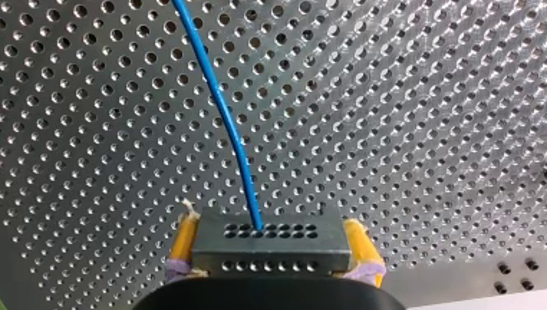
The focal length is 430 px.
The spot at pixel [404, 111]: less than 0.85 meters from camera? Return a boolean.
True
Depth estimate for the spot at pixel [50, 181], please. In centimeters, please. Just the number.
37.6
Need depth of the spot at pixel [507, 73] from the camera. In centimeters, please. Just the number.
35.7
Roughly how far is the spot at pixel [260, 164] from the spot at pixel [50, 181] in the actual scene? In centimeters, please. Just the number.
18.4
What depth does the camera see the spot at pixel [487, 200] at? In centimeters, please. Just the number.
42.1
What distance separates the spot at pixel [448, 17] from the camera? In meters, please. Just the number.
0.332
